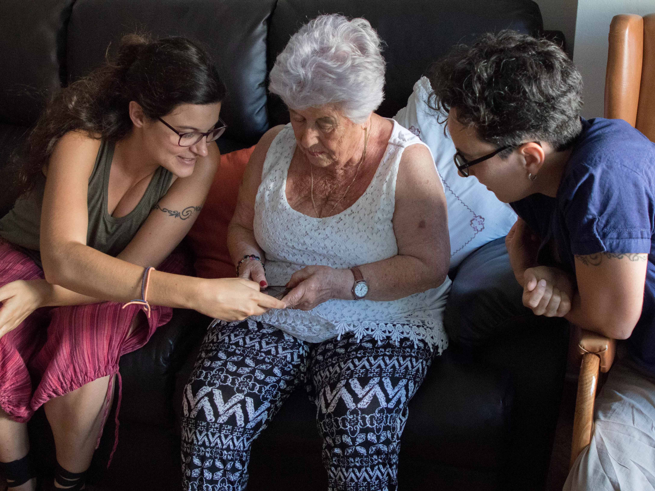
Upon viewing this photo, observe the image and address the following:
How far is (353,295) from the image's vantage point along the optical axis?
1.43m

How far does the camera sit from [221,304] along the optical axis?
1299 millimetres

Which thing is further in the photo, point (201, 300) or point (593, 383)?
point (201, 300)

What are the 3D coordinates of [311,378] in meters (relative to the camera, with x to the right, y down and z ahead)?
(-0.04, 0.33, 1.47)

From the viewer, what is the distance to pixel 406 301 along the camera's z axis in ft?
4.96

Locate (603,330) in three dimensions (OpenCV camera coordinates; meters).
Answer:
(0.52, 0.16, 1.12)

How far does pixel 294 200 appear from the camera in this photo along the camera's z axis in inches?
60.5

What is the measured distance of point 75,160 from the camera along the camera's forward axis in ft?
5.01

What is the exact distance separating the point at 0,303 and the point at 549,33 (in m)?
1.86

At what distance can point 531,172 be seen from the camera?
1125mm

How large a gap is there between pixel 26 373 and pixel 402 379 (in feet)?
3.19

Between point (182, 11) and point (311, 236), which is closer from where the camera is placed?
point (311, 236)

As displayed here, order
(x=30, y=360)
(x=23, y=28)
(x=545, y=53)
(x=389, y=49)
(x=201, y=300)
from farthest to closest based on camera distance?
(x=23, y=28), (x=389, y=49), (x=30, y=360), (x=201, y=300), (x=545, y=53)

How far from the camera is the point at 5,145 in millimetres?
2384

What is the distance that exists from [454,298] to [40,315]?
113 cm

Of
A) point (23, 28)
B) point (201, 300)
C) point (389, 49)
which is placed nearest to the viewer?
point (201, 300)

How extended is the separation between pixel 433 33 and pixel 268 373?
121 centimetres

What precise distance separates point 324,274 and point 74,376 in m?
0.68

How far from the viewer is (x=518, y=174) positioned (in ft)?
3.72

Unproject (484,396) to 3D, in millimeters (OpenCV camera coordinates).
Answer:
(352, 339, 1338)

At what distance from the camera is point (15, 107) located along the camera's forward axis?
2.37 meters

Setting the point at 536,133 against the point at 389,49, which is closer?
the point at 536,133

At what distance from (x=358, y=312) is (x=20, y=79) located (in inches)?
68.0
